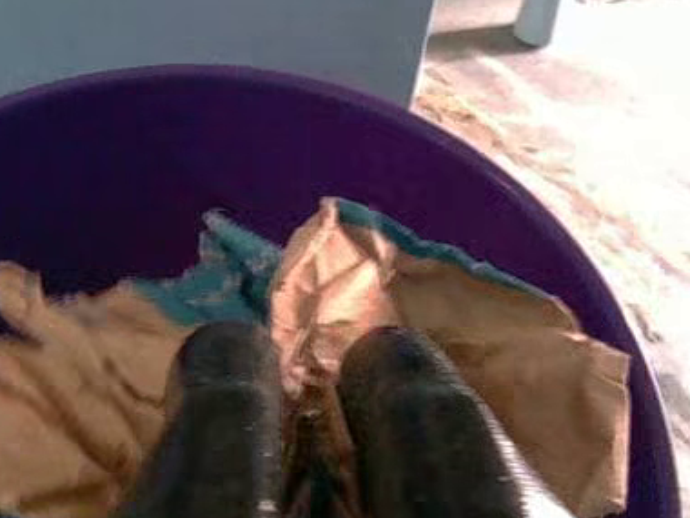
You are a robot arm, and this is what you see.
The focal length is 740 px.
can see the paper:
Yes.
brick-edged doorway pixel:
Not in this picture.
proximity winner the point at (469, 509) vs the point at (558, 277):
point at (469, 509)
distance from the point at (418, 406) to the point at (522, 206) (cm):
20.9
